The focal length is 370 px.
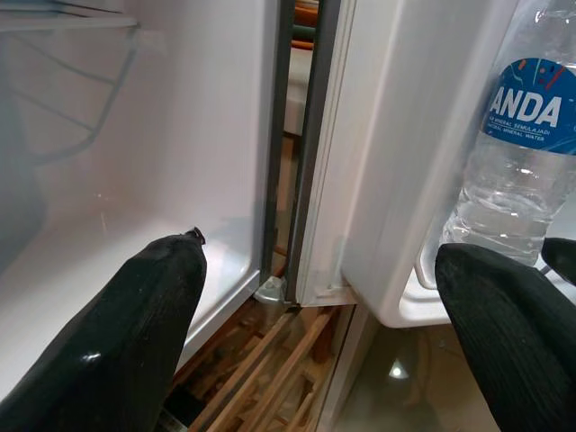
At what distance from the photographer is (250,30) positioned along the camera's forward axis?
0.731 feet

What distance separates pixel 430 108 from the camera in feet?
0.608

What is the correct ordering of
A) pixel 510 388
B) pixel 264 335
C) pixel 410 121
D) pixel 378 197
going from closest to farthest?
1. pixel 510 388
2. pixel 410 121
3. pixel 378 197
4. pixel 264 335

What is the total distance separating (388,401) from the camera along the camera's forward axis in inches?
35.36

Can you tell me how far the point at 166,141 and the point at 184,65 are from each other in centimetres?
6.9

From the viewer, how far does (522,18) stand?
0.208 meters

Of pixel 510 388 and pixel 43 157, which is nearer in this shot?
pixel 510 388

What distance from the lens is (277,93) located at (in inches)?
9.49

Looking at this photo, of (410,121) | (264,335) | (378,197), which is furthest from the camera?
(264,335)

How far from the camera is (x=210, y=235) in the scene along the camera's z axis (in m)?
0.328

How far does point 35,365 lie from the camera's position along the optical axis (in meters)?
0.056

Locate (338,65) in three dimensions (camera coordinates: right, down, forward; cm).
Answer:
(2.7, -8.6, 21.0)

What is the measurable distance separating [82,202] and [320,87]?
268 millimetres

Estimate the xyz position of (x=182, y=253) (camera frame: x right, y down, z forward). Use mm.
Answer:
(-25, 9, 84)

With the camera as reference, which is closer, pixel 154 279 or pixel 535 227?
pixel 154 279

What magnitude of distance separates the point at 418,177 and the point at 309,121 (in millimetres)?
80

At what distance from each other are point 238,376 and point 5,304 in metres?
0.180

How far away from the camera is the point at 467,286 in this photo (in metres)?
0.084

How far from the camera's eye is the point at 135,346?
0.199ft

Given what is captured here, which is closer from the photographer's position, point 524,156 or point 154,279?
point 154,279

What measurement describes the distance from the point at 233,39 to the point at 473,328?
0.714 feet

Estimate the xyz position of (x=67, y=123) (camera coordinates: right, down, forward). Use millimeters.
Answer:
(-201, -82, 328)

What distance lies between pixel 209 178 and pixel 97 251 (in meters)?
0.124
